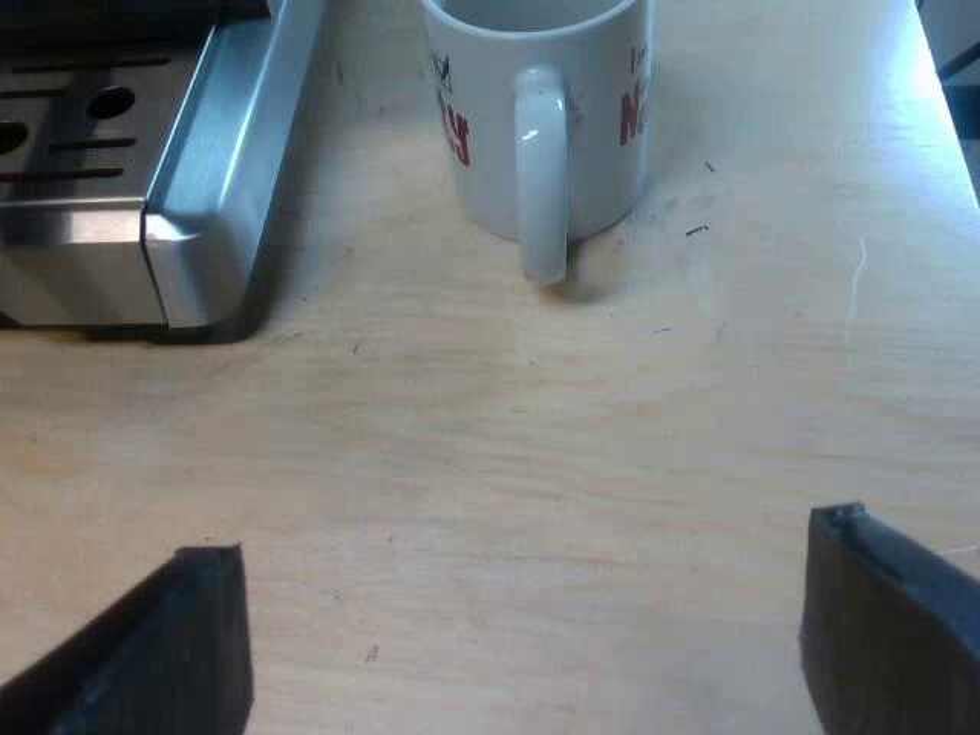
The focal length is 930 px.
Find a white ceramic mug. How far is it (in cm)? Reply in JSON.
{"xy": [536, 115], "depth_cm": 29.6}
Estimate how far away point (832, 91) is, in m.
0.407
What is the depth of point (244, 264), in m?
0.340
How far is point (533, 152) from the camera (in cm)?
29.6
